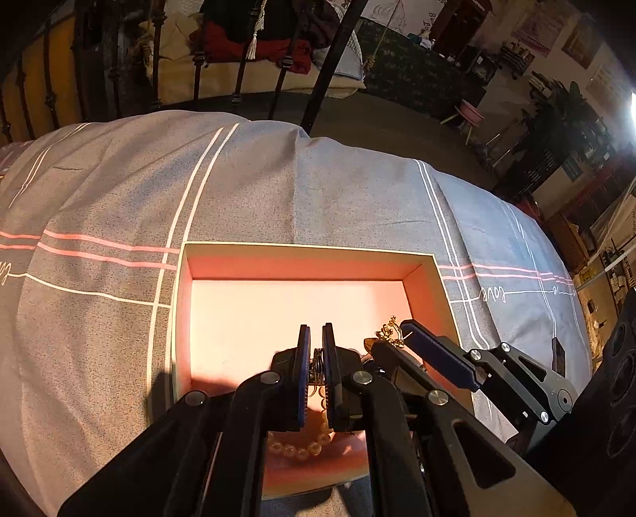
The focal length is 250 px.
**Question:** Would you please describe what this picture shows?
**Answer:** A black gripper reaches into an open pink box holding some jewellery, which sits on a grey-blue striped bedspread in a cluttered room.

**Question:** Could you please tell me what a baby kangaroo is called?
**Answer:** A joey.

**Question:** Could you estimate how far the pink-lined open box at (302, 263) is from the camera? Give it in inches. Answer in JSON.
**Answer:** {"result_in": 6.8}

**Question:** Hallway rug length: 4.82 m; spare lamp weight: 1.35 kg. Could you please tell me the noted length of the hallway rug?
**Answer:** The hallway rug's noted length is 4.82 m.

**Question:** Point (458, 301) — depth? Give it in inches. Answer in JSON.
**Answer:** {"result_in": 9.6}

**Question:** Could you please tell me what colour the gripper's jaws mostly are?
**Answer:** The gripper's jaws are mostly black.

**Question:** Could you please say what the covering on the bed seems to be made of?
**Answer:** It seems to be made of woven fabric.

